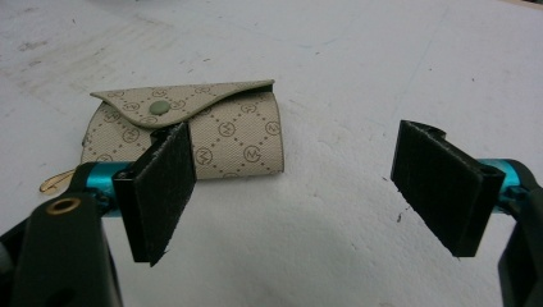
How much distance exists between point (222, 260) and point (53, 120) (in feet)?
0.478

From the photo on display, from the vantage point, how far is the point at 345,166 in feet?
0.529

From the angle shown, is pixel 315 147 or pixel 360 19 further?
pixel 360 19

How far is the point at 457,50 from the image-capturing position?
24.1cm

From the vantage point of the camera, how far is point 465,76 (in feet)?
0.715

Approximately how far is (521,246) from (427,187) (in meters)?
0.029

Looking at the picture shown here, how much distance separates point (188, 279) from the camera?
12.2cm

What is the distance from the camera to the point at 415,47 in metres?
0.242

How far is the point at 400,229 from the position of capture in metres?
0.137

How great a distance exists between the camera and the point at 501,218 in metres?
0.139

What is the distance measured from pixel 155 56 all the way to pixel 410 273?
0.747 feet

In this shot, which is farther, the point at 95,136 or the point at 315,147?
the point at 315,147

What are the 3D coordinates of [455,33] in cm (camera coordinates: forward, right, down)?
(25.8, 17.3, -11.3)

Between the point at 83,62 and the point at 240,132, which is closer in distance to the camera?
the point at 240,132

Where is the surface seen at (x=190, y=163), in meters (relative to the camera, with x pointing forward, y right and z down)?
(0.103, -0.030, 0.003)

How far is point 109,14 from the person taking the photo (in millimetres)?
267

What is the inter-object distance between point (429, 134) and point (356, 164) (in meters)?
0.074

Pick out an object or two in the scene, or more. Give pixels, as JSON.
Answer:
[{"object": "beige pouch", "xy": [192, 137]}]
